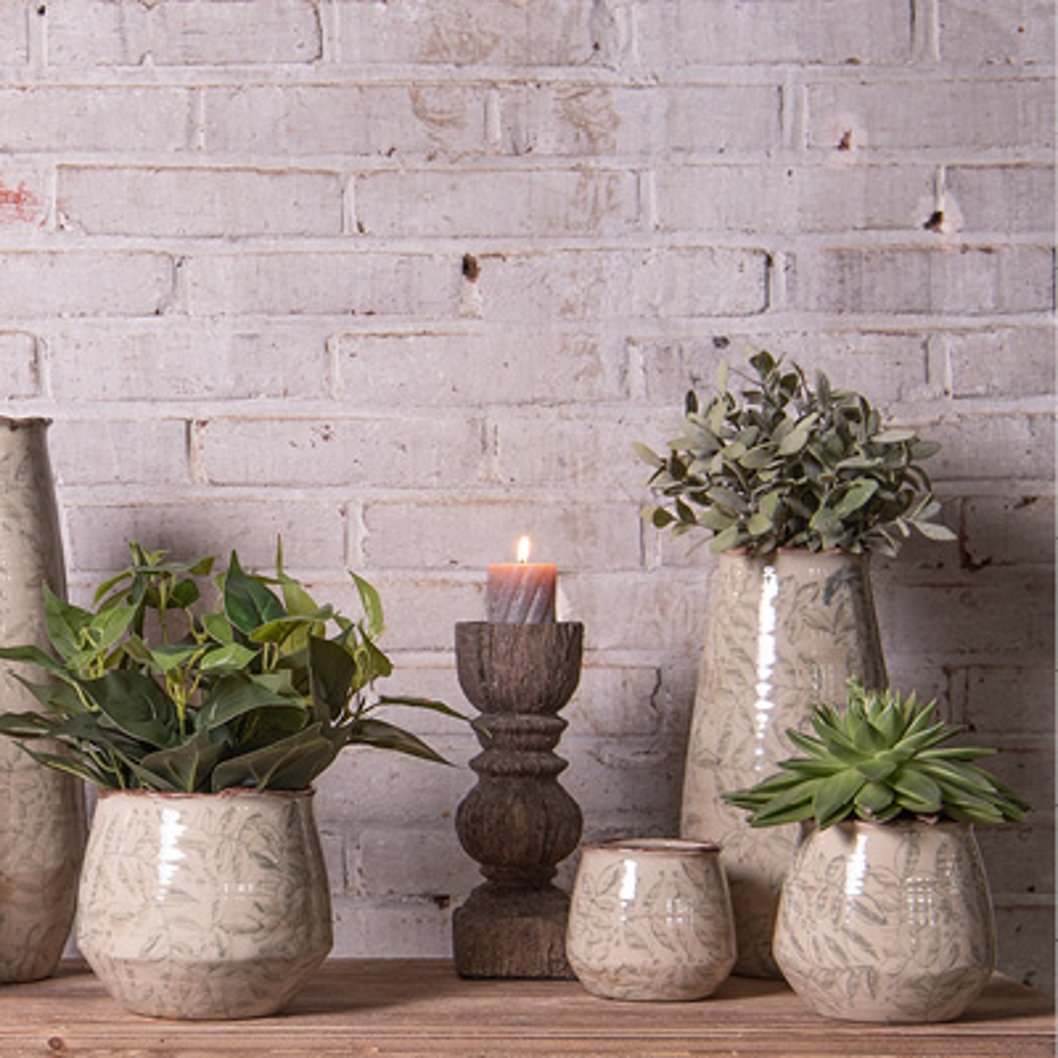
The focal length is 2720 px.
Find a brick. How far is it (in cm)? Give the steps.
Location: (622, 284)
Edge pixels: (474, 286), (768, 281)
Size in pixels = sqrt((768 - 474)^2 + (286 - 281)^2) = 294 px
Real size ≈ 20.8 cm
Depth = focal length * real size / size in pixels = 2720 * 20.8 / 294 = 192.4 cm
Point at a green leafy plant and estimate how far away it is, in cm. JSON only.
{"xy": [207, 681], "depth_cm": 166.3}
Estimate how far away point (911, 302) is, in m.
1.93
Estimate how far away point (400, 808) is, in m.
1.93
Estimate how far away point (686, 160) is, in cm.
193.6
